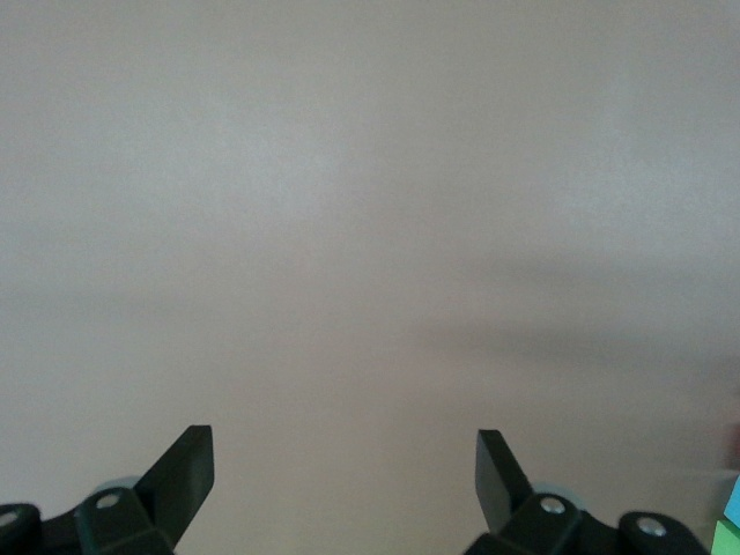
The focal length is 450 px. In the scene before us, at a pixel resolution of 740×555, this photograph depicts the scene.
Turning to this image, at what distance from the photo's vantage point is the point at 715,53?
1.644 feet

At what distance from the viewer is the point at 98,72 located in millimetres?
541

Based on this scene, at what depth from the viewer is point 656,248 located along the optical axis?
0.539 meters

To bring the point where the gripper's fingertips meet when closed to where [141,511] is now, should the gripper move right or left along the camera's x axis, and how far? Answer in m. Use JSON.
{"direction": "left", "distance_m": 0.042}

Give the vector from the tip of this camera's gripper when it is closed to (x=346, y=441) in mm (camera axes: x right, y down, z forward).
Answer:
(-27, 152, 439)

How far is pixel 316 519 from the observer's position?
62.5 centimetres

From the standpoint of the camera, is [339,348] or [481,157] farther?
[339,348]

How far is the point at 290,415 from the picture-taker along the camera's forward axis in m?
0.602

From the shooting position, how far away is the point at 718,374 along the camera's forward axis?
55.9 cm

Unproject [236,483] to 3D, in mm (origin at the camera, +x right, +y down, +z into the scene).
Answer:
(-192, 282, 623)

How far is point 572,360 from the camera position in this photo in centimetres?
56.7

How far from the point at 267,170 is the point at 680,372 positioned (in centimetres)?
57.6

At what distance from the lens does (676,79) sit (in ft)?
1.663

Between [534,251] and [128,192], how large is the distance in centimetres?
51.3

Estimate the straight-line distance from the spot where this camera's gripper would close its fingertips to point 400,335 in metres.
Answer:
0.413

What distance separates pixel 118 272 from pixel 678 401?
0.742 metres

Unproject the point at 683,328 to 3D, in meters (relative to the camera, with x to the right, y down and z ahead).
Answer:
(0.386, 0.058, 0.552)

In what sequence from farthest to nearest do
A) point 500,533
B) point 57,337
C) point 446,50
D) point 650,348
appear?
point 57,337 → point 650,348 → point 446,50 → point 500,533

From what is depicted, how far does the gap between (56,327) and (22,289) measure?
0.215ft

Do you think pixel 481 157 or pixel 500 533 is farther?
pixel 481 157

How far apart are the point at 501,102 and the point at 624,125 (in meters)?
0.146

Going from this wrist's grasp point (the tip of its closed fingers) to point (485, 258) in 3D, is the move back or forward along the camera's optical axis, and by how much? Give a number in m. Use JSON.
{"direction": "forward", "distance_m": 0.388}

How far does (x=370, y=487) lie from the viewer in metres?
0.613

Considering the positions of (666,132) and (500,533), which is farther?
(666,132)

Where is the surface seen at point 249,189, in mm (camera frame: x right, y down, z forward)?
(-154, -116, 554)

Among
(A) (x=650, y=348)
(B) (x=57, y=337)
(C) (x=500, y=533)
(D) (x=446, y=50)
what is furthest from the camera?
(B) (x=57, y=337)

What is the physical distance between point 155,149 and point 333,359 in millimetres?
344
